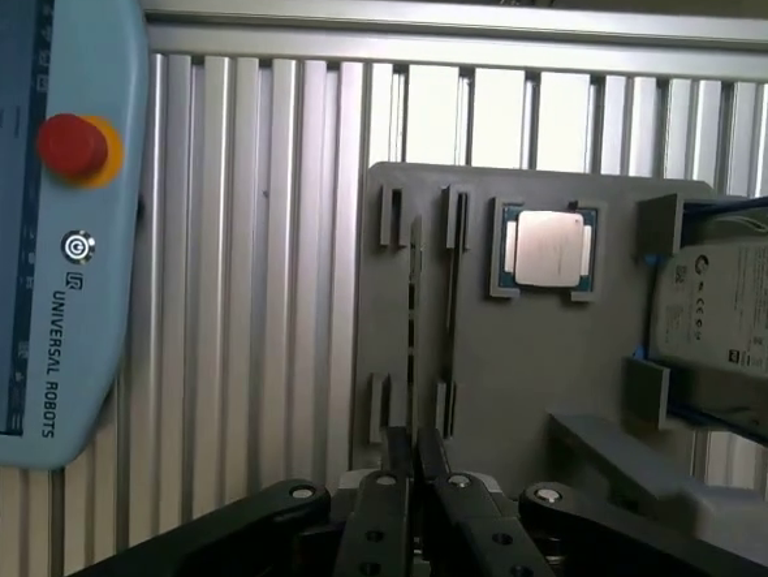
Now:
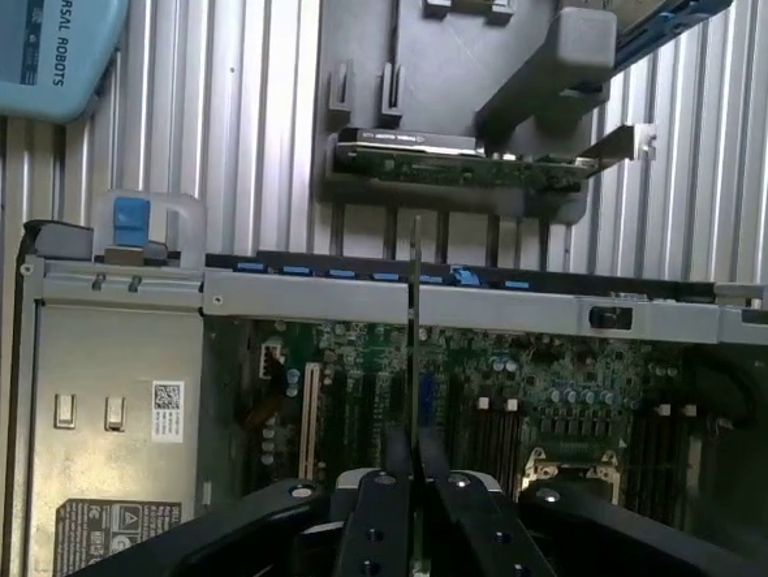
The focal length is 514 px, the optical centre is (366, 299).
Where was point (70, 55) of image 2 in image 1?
[61, 402]
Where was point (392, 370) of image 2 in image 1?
out of view
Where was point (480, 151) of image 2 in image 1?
hidden
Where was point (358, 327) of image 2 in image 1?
out of view
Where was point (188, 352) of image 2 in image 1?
out of view
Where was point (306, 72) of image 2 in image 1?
[340, 366]
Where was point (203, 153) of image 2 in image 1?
[221, 465]
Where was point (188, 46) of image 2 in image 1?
[201, 341]
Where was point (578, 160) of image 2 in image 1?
hidden
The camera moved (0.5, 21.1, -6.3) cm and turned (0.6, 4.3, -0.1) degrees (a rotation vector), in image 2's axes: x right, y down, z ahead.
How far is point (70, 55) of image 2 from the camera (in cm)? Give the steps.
Same point in image 1: (61, 402)
Lens distortion: small
Corrected for the turn = (61, 402) rotated by (-0.6, -4.3, 0.1) degrees = (5, 412)
Shift in y = 412 - 55 = 357 px
Pixels from centre = 412 - 299 = 113 px
Depth = (focal length * move down - pixels from centre * move ahead) / shift = (514 * 21.1 - 113 * (-6.3)) / 357 = (10845.4 - (-711.9)) / 357 = 11557.3 / 357 = 32.4 cm
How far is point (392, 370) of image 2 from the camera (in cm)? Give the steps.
Same point in image 1: out of view, so can't triangulate
Depth: about 36.8 cm
